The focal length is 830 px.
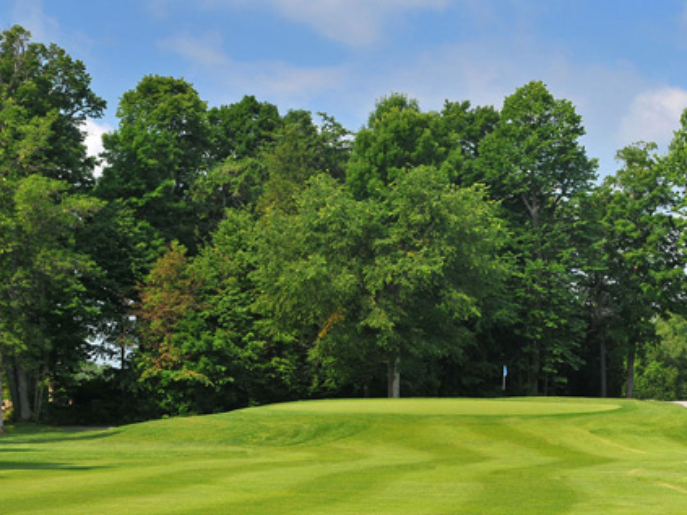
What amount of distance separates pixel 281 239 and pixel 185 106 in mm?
20278

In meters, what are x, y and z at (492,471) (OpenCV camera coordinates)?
(3.73, 5.36, 20.34)

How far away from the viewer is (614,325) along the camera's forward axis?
64911 mm

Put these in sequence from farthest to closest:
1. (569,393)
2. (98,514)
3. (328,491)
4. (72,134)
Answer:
(569,393), (72,134), (328,491), (98,514)

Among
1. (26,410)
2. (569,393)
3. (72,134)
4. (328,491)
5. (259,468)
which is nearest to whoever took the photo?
(328,491)

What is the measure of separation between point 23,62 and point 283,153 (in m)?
20.0

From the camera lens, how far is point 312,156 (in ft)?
227

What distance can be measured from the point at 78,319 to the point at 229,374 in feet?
36.0

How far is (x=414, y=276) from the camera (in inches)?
1985

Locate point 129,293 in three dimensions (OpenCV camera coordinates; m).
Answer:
(-14.65, 2.47, 57.86)

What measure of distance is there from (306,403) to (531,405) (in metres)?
10.6

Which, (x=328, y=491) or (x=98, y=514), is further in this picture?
(x=328, y=491)

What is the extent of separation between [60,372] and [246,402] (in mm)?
12044

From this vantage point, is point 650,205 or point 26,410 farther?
point 650,205

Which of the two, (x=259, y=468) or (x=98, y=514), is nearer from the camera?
(x=98, y=514)

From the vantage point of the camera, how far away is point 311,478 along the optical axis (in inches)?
727

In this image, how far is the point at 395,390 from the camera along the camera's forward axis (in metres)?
52.8

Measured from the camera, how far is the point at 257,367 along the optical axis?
54782mm

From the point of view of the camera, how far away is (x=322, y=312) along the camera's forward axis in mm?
52315

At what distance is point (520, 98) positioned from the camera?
65.8 metres

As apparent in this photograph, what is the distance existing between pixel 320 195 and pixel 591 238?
2252cm

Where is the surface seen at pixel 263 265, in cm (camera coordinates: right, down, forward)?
(-514, 54, 5436)

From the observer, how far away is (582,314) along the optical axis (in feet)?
217
